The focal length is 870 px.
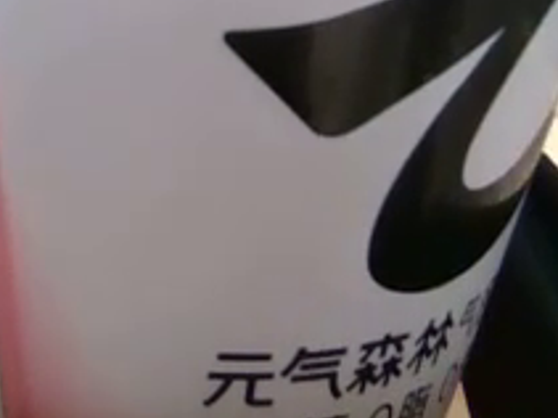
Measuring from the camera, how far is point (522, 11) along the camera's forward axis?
7.0cm

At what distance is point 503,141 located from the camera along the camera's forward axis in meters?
0.077

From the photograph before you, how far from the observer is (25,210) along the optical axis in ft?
0.219

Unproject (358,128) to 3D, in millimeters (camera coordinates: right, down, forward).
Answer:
(6, -6, 68)

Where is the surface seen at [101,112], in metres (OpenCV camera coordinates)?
(-0.013, -0.007, 0.062)

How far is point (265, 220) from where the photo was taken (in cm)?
6.9

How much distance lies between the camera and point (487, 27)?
0.225 ft

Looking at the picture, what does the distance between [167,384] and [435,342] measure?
1.03 inches

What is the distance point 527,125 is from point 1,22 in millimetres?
45

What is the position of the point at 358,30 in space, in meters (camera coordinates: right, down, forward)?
(0.006, -0.013, 0.063)

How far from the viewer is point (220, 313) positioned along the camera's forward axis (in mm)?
73

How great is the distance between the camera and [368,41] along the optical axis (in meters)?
0.064

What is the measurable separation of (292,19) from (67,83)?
1.7 centimetres

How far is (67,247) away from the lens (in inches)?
2.69

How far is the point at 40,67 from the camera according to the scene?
0.060 m

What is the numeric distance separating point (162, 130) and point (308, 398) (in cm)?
3.0
